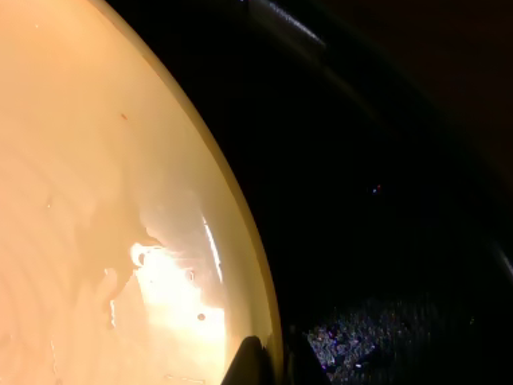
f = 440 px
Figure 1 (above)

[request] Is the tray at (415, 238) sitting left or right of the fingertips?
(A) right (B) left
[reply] A
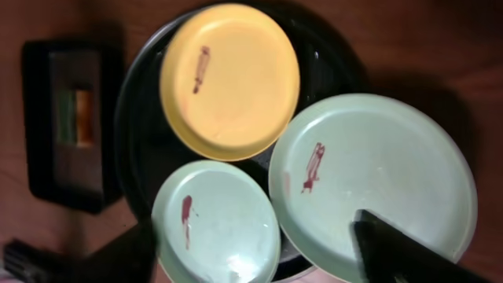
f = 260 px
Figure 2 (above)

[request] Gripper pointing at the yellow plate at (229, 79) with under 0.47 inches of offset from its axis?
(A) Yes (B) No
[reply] B
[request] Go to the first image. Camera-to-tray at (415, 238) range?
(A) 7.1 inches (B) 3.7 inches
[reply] B
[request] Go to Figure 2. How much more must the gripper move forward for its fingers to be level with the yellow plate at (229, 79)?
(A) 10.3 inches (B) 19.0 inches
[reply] A
